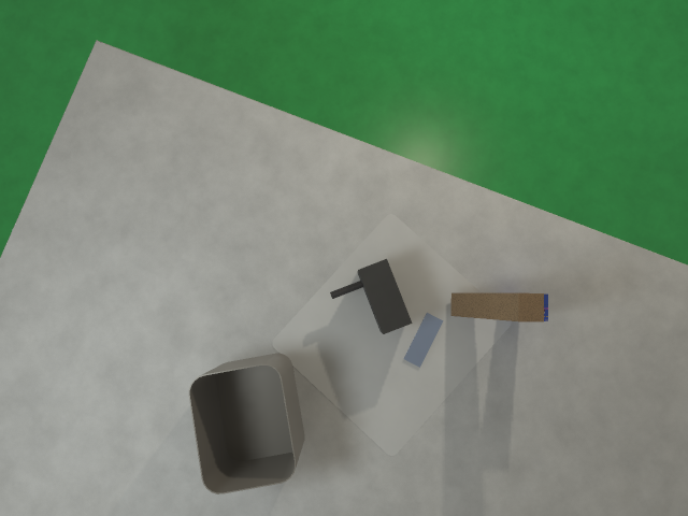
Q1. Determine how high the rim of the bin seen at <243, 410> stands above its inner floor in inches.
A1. 5.9

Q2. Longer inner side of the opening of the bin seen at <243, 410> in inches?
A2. 7.0

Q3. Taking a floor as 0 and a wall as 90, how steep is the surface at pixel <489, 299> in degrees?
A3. 70

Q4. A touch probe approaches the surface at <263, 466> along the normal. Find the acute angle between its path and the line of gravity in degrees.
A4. 90

